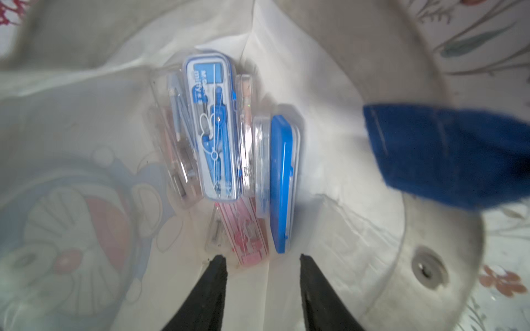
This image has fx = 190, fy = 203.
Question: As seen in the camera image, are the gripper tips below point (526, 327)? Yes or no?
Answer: No.

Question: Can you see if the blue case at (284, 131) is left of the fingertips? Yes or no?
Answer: No.

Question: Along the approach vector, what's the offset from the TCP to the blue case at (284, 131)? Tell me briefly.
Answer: About 4.0 inches, forward only.

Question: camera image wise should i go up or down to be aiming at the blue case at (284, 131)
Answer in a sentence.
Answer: Nudge it up.

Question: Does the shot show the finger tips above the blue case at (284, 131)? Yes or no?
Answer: No.

